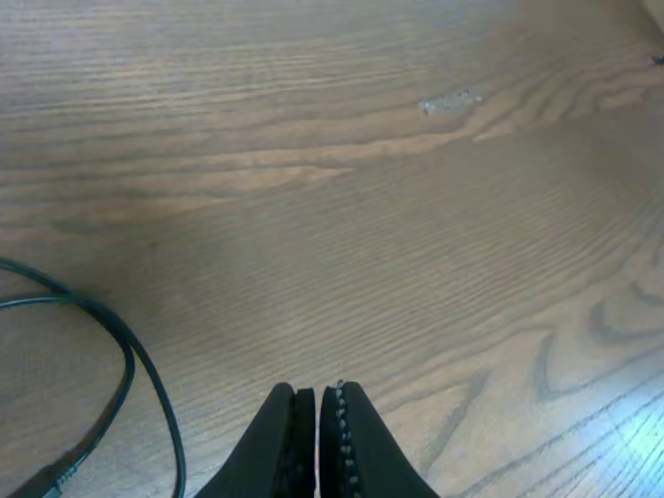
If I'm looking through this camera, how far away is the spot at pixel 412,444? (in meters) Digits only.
0.29
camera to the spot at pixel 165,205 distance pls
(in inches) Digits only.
11
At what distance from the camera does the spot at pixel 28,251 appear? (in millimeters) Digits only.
242
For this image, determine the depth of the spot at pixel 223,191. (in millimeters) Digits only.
302
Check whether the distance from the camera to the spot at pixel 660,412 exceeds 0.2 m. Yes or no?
yes
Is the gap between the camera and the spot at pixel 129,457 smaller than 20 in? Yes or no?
yes
